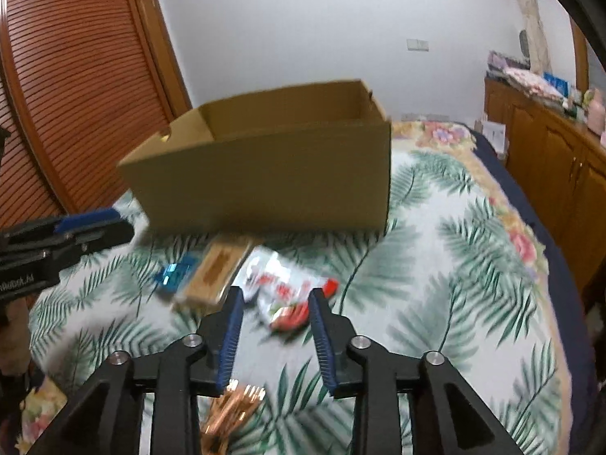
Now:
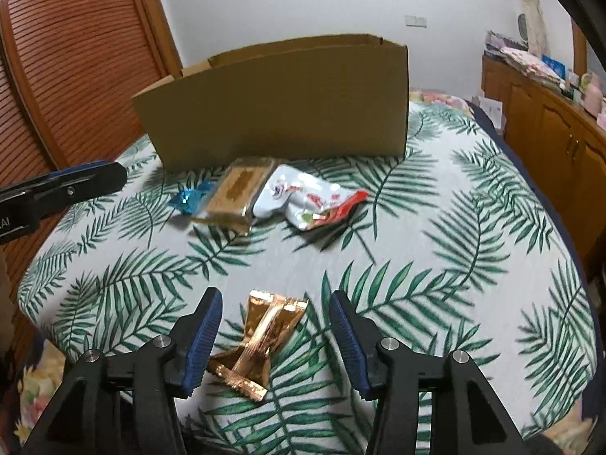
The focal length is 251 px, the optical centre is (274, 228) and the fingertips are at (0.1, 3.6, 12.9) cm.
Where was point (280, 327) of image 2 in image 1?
[238, 414]
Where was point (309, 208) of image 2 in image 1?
[278, 301]
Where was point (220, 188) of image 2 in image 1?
[198, 270]
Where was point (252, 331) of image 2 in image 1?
[214, 415]
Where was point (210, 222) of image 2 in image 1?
[188, 305]
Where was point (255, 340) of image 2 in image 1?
[215, 426]
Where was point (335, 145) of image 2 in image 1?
[316, 218]
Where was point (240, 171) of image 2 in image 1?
[218, 252]
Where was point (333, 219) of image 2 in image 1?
[297, 316]
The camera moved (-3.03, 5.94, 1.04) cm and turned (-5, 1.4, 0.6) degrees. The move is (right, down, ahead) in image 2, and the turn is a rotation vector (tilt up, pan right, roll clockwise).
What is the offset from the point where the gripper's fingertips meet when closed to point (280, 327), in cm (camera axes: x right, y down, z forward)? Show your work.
Match in image 1: (238, 414)
Lens distortion: too large to triangulate
Depth by eye ≈ 13.3 cm
Right of the camera ≈ 0.3 cm
Down from the camera ≈ 5.5 cm
From the fingertips = (right, down, depth) - fingertips = (0.3, 5.5, 13.3) - (0.1, 3.6, 12.9) = (0.2, 1.9, 0.4) cm
Between the fingers? no
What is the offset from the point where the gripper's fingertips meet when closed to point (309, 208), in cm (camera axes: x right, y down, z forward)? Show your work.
Match in image 1: (278, 301)
Lens distortion: small
Without the rotation = (278, 301) rotated by (5, -1.4, -0.6) degrees = (272, 278)
Disparity in y = 278 - 208 = 70 px
Pixels from centre = 278 - 228 = 50 px
Depth = (focal length × move down - pixels from centre × move ahead) / disparity = (251 × 5.94 - 50 × 1.04) / 70 = (1490.94 - 52) / 70 = 1438.94 / 70 = 20.6 cm
Right of the camera = (x - centre x) × depth / focal length = (309 - 274) × 20.6 / 251 = 2.9 cm
Down from the camera = (y - centre y) × depth / focal length = (208 - 228) × 20.6 / 251 = -1.6 cm
From the fingertips = (right, down, depth) - fingertips = (2.9, -1.6, 20.6) - (0.1, 3.6, 12.9) = (2.8, -5.2, 7.7) cm
Between the fingers? no
